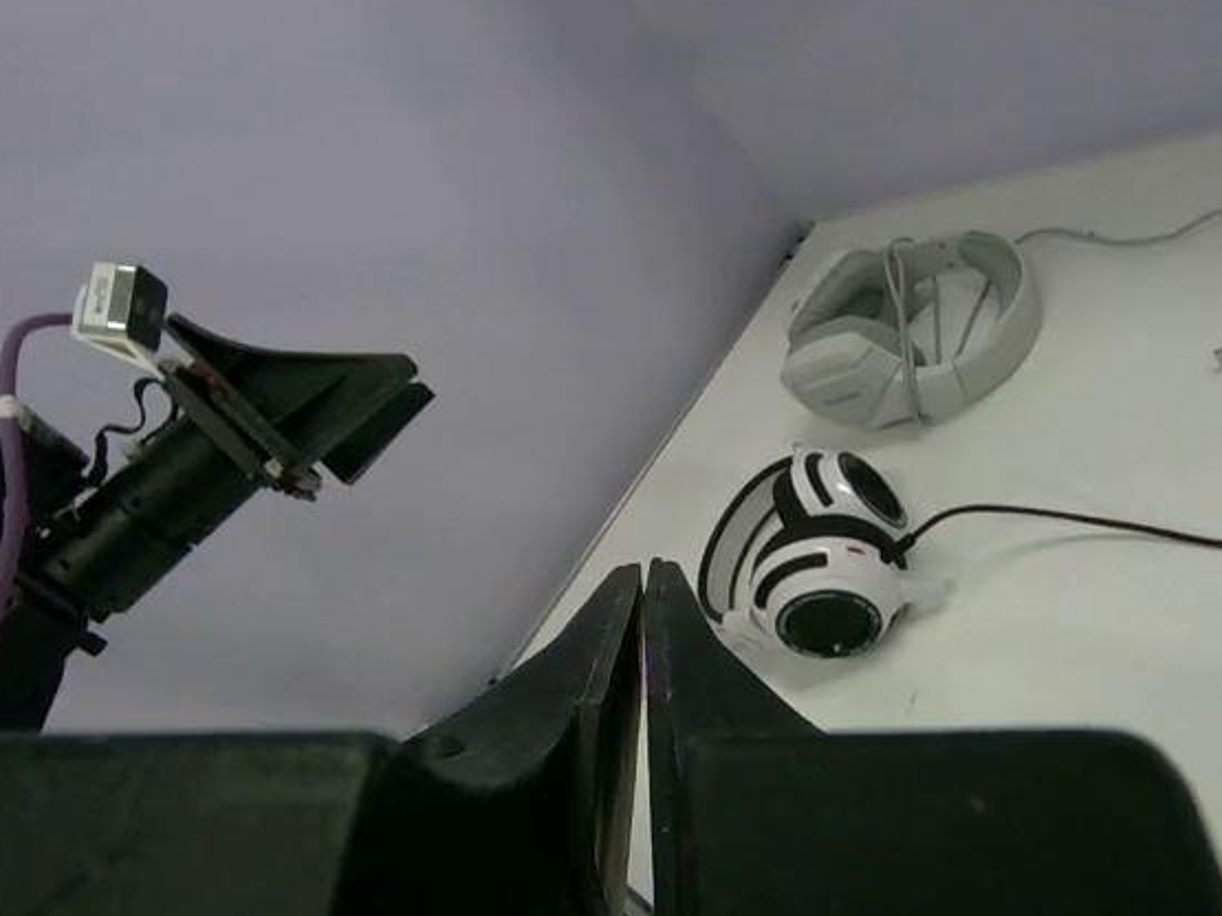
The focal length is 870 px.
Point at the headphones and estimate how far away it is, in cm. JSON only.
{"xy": [855, 366], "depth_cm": 65.1}
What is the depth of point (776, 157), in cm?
100.9
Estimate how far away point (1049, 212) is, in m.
0.743
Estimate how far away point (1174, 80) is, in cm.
66.8
